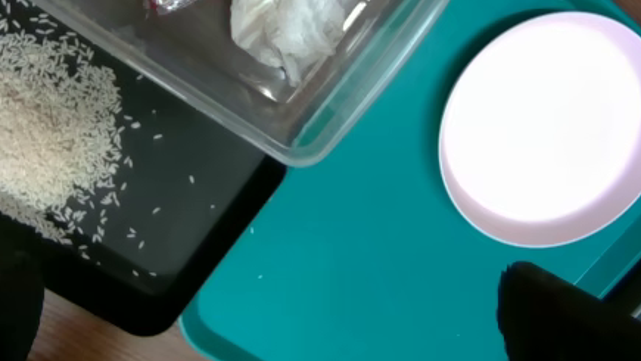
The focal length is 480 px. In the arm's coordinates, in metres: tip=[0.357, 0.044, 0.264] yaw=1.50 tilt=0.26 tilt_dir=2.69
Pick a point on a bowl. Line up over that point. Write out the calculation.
Bowl: pixel (557, 109)
Going straight down, the gripper lands at: (235, 80)
Offset right in the picture ≈ 0.256 m
Offset up in the picture ≈ -0.023 m
Picture right, in the arm's axes = (cos(yaw), sin(yaw)) = (cos(1.50), sin(1.50)) = (0.071, 0.997)
Picture up, in the arm's axes = (-sin(yaw), cos(yaw)) = (-0.997, 0.071)
Move = offset right · picture right + offset up · picture up = 0.256 · (0.071, 0.997) + (-0.023) · (-0.997, 0.071) = (0.041, 0.254) m
Target = tip + move = (0.357, 0.044) + (0.041, 0.254) = (0.398, 0.298) m
Length of the move = √(0.041² + 0.254²) = 0.257 m
Lined up before the move (within 0.02 m)? 0.257 ≥ 0.02, so no
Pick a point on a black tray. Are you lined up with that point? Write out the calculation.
Black tray: pixel (142, 301)
Going straight down, the gripper lands at: (235, 80)
Offset right in the picture ≈ -0.077 m
Offset up in the picture ≈ -0.182 m
Picture right, in the arm's axes = (cos(yaw), sin(yaw)) = (cos(1.50), sin(1.50)) = (0.071, 0.997)
Picture up, in the arm's axes = (-sin(yaw), cos(yaw)) = (-0.997, 0.071)
Move = offset right · picture right + offset up · picture up = -0.077 · (0.071, 0.997) + (-0.182) · (-0.997, 0.071) = (0.176, -0.090) m
Target = tip + move = (0.357, 0.044) + (0.176, -0.090) = (0.533, -0.046) m
Length of the move = √(0.176² + (-0.090)²) = 0.198 m
Lined up (within 0.02 m)? 0.198 ≥ 0.02, so no
